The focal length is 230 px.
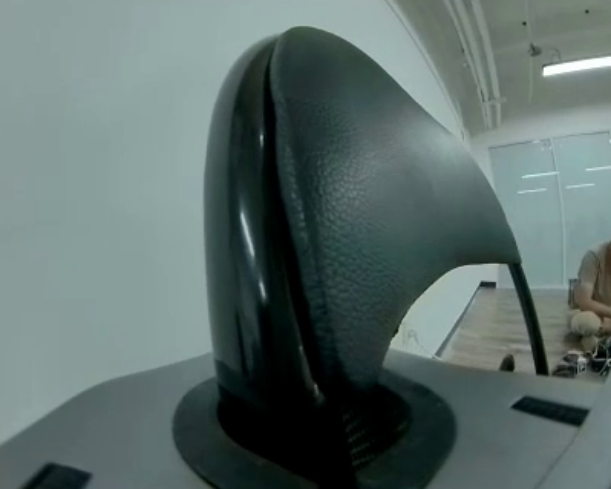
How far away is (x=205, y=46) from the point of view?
258 mm

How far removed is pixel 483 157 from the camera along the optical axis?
299.1cm

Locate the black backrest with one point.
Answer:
(352, 232)

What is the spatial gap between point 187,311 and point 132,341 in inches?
2.94

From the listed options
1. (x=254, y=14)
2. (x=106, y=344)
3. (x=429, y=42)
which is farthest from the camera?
(x=429, y=42)

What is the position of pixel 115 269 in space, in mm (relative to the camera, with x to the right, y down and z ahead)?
(-206, 30, 211)

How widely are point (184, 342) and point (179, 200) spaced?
18.0 cm

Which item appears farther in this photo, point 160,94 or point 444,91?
point 444,91

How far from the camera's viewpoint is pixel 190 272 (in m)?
0.274

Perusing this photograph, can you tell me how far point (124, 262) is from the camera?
0.218 meters

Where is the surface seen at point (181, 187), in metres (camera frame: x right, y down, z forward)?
(-0.153, -0.069, 0.260)

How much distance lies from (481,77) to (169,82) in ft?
10.525

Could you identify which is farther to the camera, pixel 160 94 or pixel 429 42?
pixel 429 42

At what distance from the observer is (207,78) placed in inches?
10.47

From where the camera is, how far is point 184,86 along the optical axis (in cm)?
24.5

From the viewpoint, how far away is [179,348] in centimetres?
26.1

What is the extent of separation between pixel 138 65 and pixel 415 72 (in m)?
1.413

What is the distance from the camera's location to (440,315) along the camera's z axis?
0.994 m
